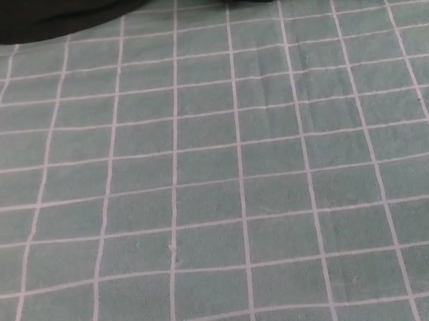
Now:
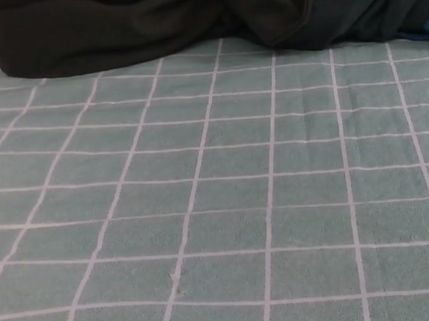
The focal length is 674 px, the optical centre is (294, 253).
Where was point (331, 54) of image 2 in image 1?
[279, 7]
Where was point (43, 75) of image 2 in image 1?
[15, 42]
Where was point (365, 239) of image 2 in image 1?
[321, 204]
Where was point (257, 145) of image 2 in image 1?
[223, 113]
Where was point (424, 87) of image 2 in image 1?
[364, 43]
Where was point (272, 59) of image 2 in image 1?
[226, 14]
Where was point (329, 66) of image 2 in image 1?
[279, 21]
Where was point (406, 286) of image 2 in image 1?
[355, 244]
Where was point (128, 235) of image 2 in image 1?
[127, 210]
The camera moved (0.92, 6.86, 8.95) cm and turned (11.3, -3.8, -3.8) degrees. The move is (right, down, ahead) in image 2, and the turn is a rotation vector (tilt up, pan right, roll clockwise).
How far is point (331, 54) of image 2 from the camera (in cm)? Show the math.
Same point in image 1: (279, 7)
Lens distortion: small
Without the rotation = (279, 7) rotated by (-11.3, 3.8, 3.8) degrees = (335, 150)
Shift in y = 150 - 54 = 96 px
Pixels from centre = 150 - 253 = -103 px
Depth = (focal length × move down - pixels from centre × move ahead) / shift = (674 × 6.86 - (-103) × 8.95) / 96 = (4623.64 - (-921.85)) / 96 = 5545.49 / 96 = 57.8 cm
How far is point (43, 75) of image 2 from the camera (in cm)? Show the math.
Same point in image 1: (15, 42)
Lens distortion: small
Without the rotation = (15, 42) rotated by (-11.3, 3.8, 3.8) degrees = (86, 169)
Shift in y = 169 - 75 = 94 px
Pixels from centre = 169 - 253 = -84 px
Depth = (focal length × move down - pixels from centre × move ahead) / shift = (674 × 6.86 - (-84) × 8.95) / 94 = (4623.64 - (-751.8)) / 94 = 5375.44 / 94 = 57.2 cm
